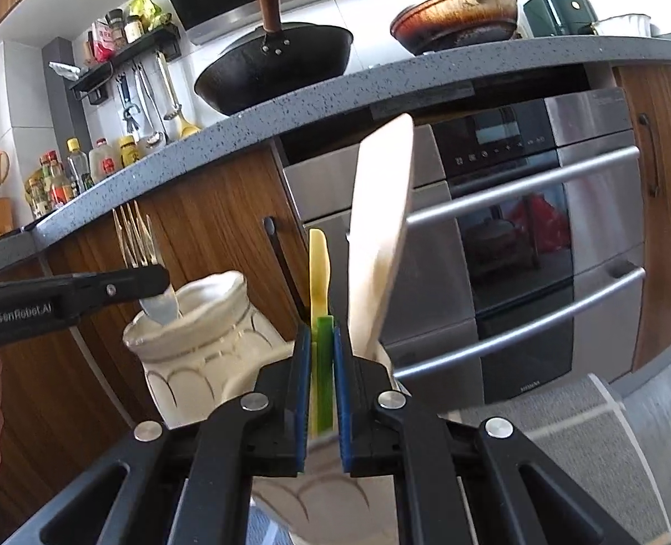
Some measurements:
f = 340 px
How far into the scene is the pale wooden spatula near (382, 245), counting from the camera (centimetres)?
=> Approximately 13.3 cm
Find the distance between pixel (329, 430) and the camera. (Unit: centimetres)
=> Approximately 10.6 cm
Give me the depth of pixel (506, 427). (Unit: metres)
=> Approximately 0.068 m
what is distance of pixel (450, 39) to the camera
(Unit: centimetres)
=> Approximately 54.2 cm
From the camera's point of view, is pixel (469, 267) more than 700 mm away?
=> No
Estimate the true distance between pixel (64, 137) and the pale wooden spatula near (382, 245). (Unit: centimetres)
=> Approximately 122.4 cm
